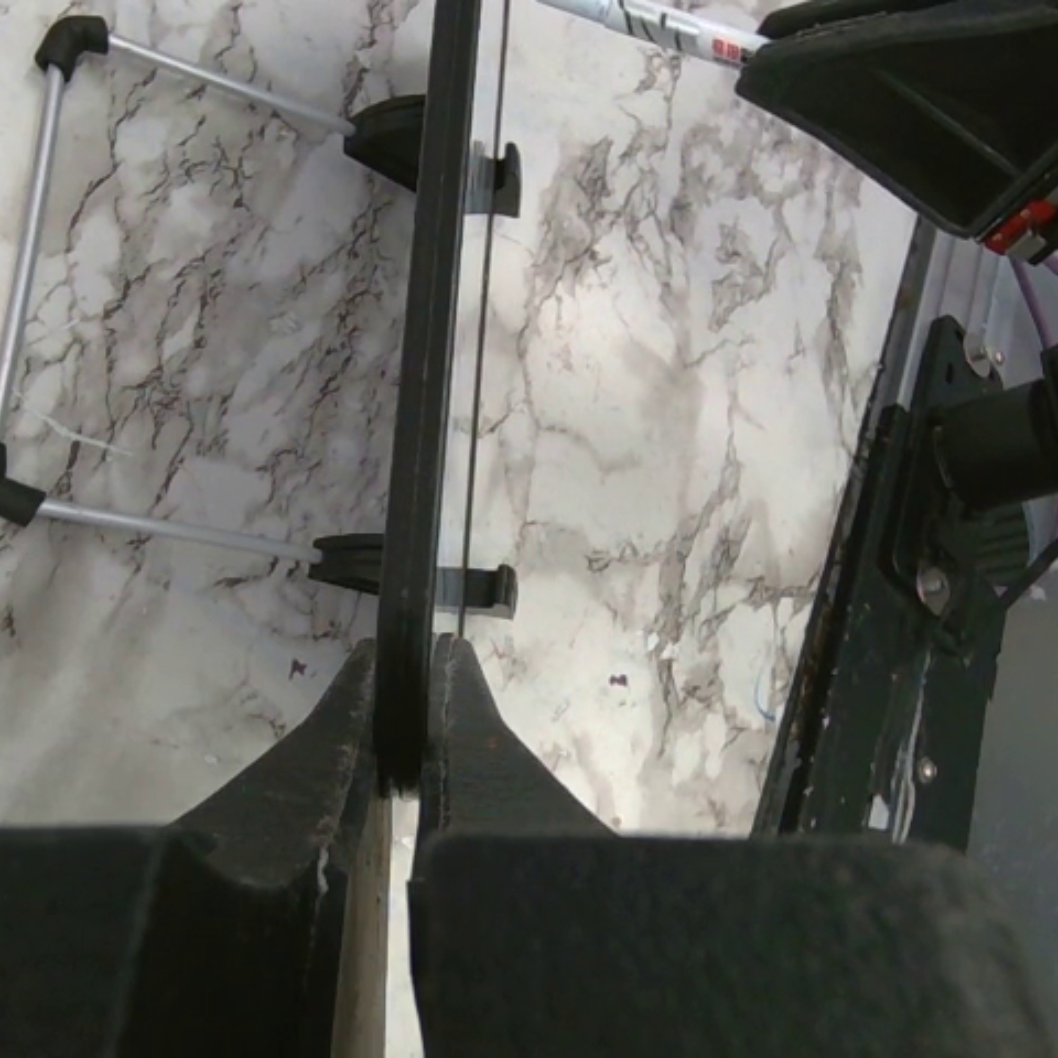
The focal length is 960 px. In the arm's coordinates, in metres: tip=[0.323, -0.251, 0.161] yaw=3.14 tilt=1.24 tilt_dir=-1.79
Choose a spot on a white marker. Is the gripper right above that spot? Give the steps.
White marker: at (741, 45)
Where the gripper would land: (149, 736)
Offset right in the image: about 0.110 m
Offset up in the image: about 0.186 m
Image right, in the arm's axes = (cos(yaw), sin(yaw)) = (cos(3.14), sin(3.14)) = (-1.000, 0.002)
Image up, in the arm's axes = (-sin(yaw), cos(yaw)) = (-0.002, -1.000)
Move = offset right * image right + offset up * image up = 0.110 * (-1.000, 0.002) + 0.186 * (-0.002, -1.000) = (-0.110, -0.186) m
Target = tip + move = (0.323, -0.251) + (-0.110, -0.186) = (0.213, -0.437) m
Length of the move = sqrt((-0.110)^2 + (-0.186)^2) = 0.216 m
Lined up (within 0.02 m)? 0.216 >= 0.02, so no
